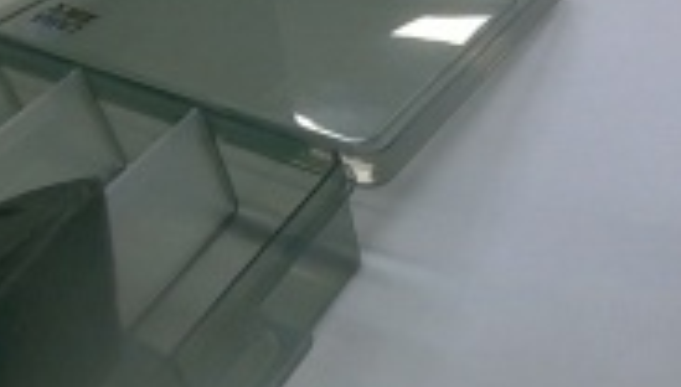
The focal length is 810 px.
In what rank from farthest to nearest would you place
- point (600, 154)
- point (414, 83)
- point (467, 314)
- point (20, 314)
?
point (414, 83), point (600, 154), point (467, 314), point (20, 314)

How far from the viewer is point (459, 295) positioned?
0.699 feet

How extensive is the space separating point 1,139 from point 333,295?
0.103m

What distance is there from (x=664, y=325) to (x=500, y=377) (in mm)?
43

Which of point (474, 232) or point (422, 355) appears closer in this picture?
point (422, 355)

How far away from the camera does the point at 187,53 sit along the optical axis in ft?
1.007

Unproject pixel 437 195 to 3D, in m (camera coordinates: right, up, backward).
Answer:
(0.029, 0.000, -0.240)

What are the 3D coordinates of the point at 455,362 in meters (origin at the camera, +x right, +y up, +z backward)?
(0.029, -0.042, -0.200)

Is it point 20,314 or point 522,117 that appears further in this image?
point 522,117

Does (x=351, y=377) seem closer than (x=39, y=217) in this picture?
No

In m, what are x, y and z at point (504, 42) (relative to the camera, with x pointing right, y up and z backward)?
(0.057, 0.053, -0.275)

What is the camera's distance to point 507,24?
0.274 metres

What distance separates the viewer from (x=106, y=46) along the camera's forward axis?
1.055 ft

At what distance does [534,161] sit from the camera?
0.793ft

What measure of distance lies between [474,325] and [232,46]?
0.152m

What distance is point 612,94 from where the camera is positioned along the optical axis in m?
0.255

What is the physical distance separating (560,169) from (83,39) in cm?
19.6

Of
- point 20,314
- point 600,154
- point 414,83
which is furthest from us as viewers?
point 414,83

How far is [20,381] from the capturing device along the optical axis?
7.5cm

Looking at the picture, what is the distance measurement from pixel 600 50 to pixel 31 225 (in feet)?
0.760

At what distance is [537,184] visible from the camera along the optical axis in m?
0.235

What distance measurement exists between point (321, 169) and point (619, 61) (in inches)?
4.87

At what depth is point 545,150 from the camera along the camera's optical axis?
24.4 cm
